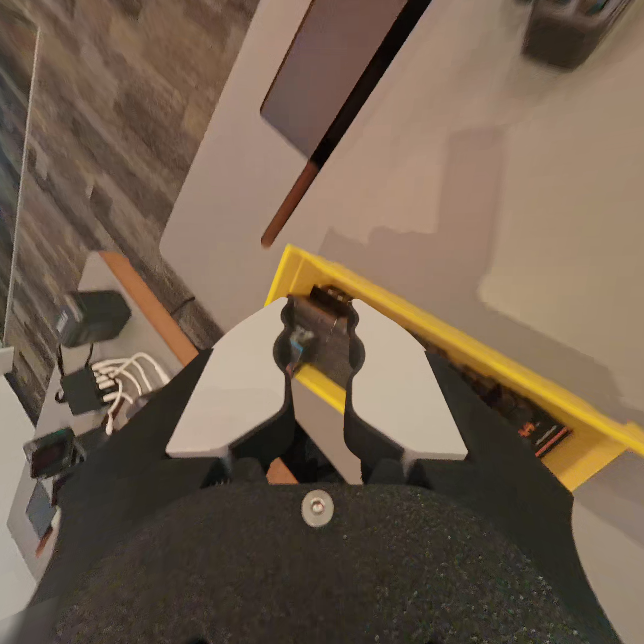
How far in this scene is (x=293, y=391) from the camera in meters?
0.39

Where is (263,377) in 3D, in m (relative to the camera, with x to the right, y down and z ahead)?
(-0.018, 0.017, 0.082)

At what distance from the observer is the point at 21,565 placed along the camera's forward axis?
6.761 ft

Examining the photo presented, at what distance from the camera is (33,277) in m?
2.25

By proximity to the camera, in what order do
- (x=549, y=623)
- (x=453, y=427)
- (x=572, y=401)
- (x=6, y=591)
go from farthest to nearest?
1. (x=6, y=591)
2. (x=572, y=401)
3. (x=453, y=427)
4. (x=549, y=623)

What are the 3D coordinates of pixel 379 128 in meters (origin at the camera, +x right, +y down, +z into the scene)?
(0.058, -0.195, 0.273)

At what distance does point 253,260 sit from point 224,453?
341mm

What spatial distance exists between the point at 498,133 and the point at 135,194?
1.79 meters

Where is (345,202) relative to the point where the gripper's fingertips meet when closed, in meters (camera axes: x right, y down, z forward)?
(0.027, -0.125, 0.159)

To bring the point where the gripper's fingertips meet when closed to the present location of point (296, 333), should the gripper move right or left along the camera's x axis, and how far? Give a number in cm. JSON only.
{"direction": "left", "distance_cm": 2.2}

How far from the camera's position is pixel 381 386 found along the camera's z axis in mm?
80

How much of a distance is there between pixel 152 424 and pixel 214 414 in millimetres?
15

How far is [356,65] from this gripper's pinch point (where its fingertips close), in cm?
28.0

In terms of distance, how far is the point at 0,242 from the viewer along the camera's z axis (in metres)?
2.43

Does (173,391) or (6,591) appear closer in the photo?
(173,391)

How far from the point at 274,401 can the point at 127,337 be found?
1.347 ft

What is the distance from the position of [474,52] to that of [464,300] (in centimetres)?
21.1

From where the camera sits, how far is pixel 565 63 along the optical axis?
0.655 ft

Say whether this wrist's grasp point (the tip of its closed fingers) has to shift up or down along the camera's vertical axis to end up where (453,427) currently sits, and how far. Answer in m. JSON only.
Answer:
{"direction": "down", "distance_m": 0.036}

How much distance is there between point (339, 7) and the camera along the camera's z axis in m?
0.27

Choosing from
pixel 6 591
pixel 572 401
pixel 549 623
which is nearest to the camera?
pixel 549 623

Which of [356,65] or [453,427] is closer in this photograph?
[453,427]

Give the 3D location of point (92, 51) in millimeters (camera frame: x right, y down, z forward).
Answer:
(-1204, -1418, 1414)

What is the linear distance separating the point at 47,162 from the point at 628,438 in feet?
9.36

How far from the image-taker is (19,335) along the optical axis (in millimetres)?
2634

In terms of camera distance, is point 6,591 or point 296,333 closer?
point 296,333

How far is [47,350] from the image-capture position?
94.17 inches
